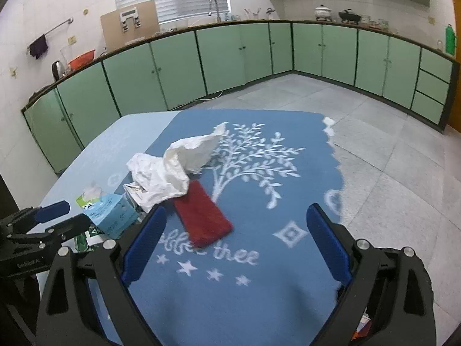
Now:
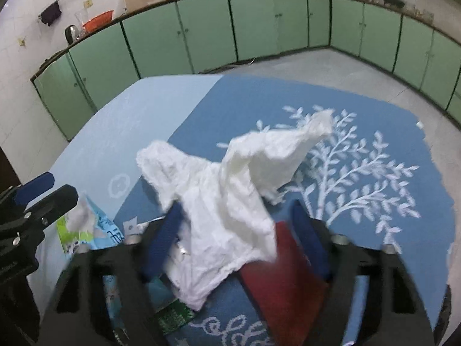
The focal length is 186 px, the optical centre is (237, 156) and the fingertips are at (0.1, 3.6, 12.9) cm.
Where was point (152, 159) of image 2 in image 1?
[133, 160]
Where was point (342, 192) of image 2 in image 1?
[238, 167]
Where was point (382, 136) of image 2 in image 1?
[280, 134]
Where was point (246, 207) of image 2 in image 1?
[174, 170]
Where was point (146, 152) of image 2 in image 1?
[131, 159]
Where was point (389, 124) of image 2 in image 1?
[294, 125]
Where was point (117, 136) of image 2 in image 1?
[111, 153]
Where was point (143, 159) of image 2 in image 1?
[129, 162]
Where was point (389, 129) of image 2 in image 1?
[291, 129]
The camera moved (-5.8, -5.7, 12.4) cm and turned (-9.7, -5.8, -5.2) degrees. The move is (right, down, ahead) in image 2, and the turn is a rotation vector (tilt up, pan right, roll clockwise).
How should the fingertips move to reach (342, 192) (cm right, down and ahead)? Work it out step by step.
Match in image 1: (238, 167)
Lens distortion: too large to triangulate
Depth ≈ 13.5 cm
Right of the camera ≈ 8.8 cm
Down from the camera ≈ 3.0 cm
Offset = (right, down, depth) − fingertips = (8.8, 3.0, 13.5) − (0.1, 3.6, 12.9) = (8.7, -0.6, 0.6) cm
Between the fingers? no
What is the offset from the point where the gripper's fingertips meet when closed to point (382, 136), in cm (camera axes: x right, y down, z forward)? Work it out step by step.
Match in image 1: (280, 134)
Lens distortion: too large to triangulate
Depth ≈ 16.7 cm
Right of the camera ≈ 16.9 cm
Down from the camera ≈ -2.3 cm
Offset = (right, down, depth) − fingertips = (16.9, -2.3, 16.7) − (0.1, 3.6, 12.9) = (16.8, -5.9, 3.8) cm
Between the fingers? no
